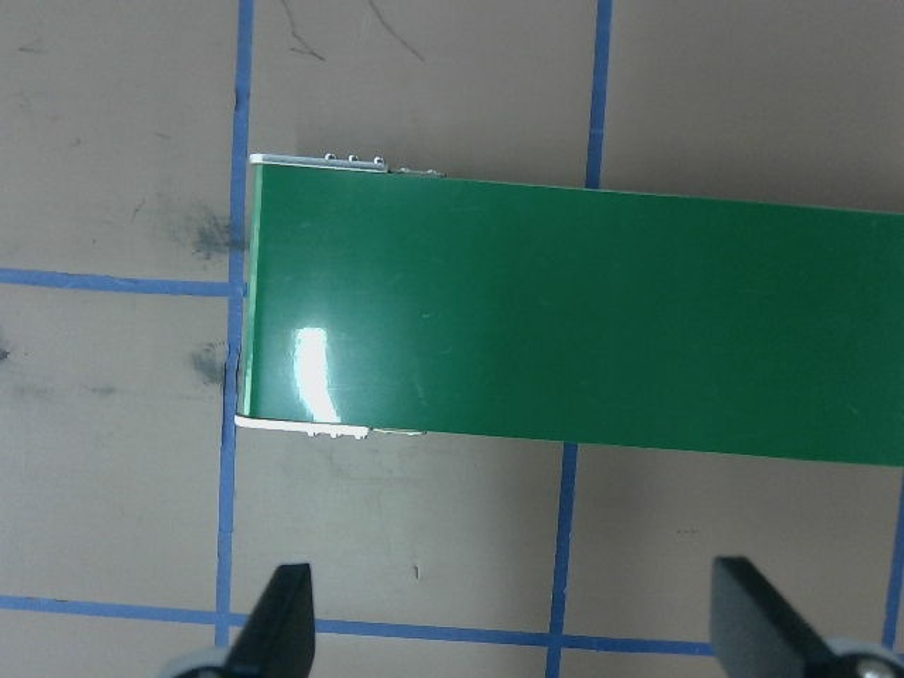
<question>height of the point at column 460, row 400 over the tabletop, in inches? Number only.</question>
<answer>2.8</answer>
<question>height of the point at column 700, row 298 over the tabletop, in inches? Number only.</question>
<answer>2.6</answer>
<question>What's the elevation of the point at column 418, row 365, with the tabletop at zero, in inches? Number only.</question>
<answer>2.7</answer>
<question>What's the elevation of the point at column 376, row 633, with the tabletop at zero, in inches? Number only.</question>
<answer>0.0</answer>
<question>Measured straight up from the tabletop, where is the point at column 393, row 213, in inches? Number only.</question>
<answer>2.7</answer>
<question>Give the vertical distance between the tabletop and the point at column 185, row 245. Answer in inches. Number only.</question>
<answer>0.0</answer>
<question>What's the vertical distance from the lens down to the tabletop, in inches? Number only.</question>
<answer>17.9</answer>
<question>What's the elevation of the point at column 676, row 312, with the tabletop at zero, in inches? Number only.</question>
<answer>2.7</answer>
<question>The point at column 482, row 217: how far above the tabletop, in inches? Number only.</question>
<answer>2.7</answer>
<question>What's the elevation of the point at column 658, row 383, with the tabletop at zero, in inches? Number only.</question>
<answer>2.7</answer>
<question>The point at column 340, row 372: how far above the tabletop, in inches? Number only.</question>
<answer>2.7</answer>
